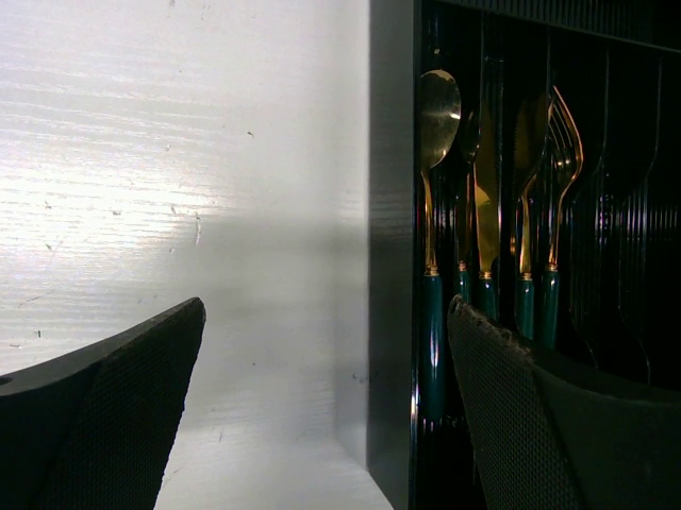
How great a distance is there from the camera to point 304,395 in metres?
0.221

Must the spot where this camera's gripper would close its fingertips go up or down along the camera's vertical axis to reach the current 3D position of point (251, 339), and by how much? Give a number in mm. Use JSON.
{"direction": "down", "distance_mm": 24}

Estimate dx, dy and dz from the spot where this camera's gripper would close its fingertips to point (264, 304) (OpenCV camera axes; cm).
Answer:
(-3.3, 0.6, 6.3)

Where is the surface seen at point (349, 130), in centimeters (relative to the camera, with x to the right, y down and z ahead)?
(0.5, -6.9, 22.3)

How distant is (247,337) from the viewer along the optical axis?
21.0 cm

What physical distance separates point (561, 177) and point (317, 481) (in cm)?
22.5

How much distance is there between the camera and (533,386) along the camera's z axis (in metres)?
0.079

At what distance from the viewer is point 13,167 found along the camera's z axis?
0.575ft

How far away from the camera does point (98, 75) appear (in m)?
0.184

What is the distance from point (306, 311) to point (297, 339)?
0.60 inches

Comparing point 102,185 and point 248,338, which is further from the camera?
point 248,338

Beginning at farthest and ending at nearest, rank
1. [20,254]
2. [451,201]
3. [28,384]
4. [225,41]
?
[451,201] → [225,41] → [20,254] → [28,384]

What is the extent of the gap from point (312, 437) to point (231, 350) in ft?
0.215

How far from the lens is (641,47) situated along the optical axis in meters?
0.230

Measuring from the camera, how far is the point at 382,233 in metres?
0.211

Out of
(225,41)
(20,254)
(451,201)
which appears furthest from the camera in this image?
(451,201)

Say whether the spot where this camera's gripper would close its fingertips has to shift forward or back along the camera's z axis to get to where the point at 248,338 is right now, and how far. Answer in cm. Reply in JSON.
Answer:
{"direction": "forward", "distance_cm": 6.1}

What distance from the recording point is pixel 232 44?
0.202m

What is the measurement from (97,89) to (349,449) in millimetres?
219

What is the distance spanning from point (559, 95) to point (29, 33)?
0.264 meters

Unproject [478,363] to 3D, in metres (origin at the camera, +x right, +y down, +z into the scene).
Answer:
(0.037, 0.028, 0.111)

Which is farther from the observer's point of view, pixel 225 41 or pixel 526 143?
pixel 526 143

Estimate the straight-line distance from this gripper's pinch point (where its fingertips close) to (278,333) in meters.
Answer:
0.074

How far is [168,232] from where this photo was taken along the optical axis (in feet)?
0.644

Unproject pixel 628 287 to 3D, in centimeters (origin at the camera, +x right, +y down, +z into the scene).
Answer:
(19.9, 2.0, 28.6)

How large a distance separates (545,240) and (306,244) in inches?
5.91

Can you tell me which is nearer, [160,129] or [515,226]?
[160,129]
